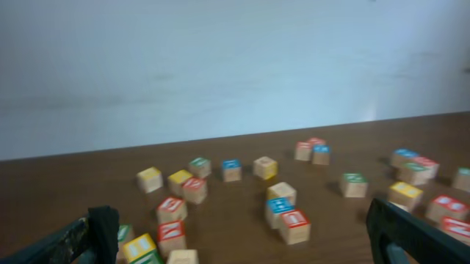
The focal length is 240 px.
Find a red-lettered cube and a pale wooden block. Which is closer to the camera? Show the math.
Red-lettered cube: pixel (172, 237), depth ≈ 30.2 cm
Pale wooden block: pixel (149, 176), depth ≈ 43.4 cm
Depths: 30.2 < 43.4
Closer to the camera: red-lettered cube
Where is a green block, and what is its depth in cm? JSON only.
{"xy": [353, 177], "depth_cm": 41.0}
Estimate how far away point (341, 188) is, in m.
0.427
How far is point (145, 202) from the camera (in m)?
0.412
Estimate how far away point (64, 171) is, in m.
0.515
